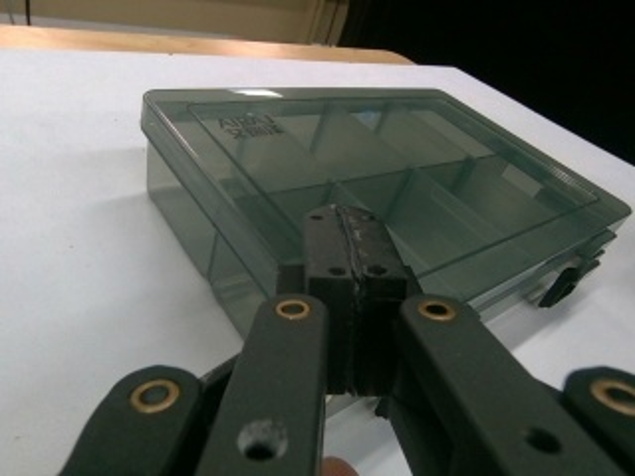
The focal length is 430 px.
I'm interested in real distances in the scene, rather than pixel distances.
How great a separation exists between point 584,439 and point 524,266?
0.119 meters

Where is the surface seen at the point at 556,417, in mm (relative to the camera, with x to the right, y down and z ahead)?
(28, 21, 52)

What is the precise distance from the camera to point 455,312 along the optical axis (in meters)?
0.074

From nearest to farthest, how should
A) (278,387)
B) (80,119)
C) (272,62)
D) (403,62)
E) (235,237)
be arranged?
(278,387) < (235,237) < (80,119) < (272,62) < (403,62)

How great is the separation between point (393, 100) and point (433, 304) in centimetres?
20.3

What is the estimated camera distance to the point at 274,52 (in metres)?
0.478

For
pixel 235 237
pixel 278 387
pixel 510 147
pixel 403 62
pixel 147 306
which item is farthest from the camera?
pixel 403 62

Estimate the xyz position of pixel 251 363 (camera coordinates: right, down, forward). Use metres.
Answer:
(-0.009, 0.018, 0.060)

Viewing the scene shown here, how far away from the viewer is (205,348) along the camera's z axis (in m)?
0.141

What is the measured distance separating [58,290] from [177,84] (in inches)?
7.64

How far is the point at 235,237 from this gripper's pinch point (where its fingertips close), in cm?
3.0

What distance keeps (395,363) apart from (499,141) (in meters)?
0.205

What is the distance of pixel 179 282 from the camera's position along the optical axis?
0.158 m

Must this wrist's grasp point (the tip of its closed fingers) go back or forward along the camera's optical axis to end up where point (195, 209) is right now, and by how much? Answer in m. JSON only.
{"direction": "forward", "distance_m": 0.044}

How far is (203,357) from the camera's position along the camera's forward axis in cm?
13.8

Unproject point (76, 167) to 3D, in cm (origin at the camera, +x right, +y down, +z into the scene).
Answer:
(-11.1, -3.2, 19.1)

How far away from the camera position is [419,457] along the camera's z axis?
7.1 centimetres

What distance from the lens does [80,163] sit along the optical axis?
0.193m

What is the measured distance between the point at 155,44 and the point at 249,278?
14.04 inches

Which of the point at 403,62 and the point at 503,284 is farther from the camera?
the point at 403,62

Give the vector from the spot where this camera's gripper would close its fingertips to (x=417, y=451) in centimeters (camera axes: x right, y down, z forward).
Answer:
(1.3, 3.3, -4.0)

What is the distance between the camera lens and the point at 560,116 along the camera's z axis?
1038 mm

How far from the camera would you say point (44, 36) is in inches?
13.16

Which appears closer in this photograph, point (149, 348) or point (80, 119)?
point (149, 348)

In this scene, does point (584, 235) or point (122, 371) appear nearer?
point (122, 371)

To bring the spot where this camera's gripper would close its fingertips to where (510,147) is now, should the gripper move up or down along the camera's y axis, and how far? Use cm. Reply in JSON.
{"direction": "up", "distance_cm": 5.2}

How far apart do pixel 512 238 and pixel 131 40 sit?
37.0 centimetres
